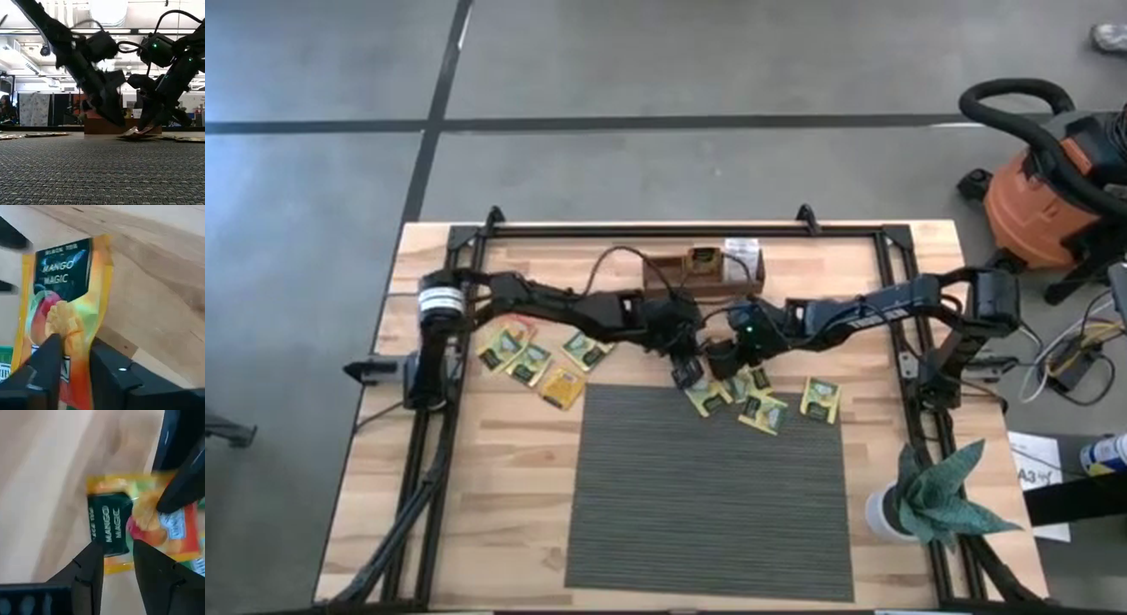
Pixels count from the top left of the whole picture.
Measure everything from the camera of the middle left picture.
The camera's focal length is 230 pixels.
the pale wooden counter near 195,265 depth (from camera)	10.7 cm
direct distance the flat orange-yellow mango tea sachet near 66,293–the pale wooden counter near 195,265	5.7 cm
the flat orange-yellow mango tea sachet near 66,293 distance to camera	10.7 cm
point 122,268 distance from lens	11.5 cm
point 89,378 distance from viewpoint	9.6 cm
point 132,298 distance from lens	11.4 cm
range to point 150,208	11.3 cm
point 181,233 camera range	10.9 cm
